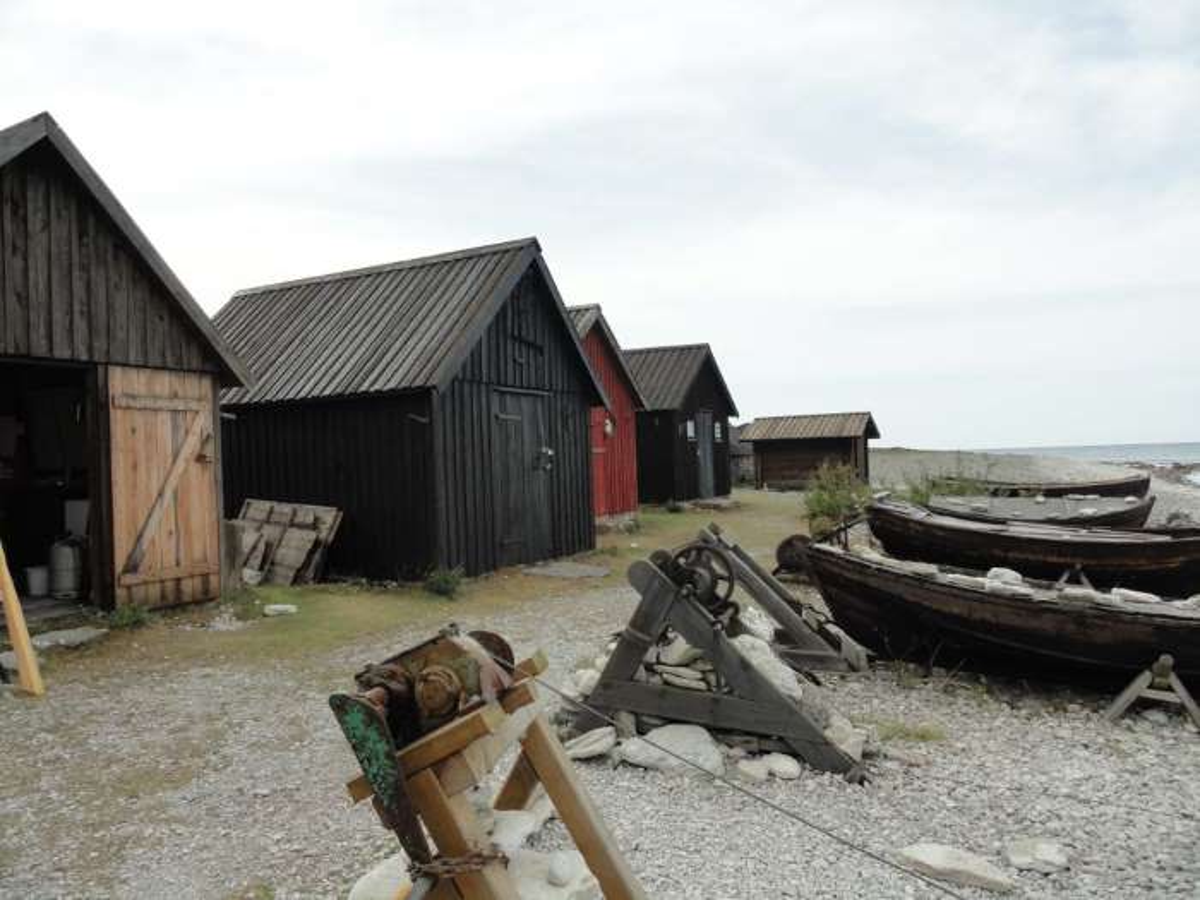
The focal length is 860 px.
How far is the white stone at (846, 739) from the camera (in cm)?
589.1
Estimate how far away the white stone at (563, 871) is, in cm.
399.4
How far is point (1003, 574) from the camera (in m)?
9.000
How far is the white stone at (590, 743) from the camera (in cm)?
597.7
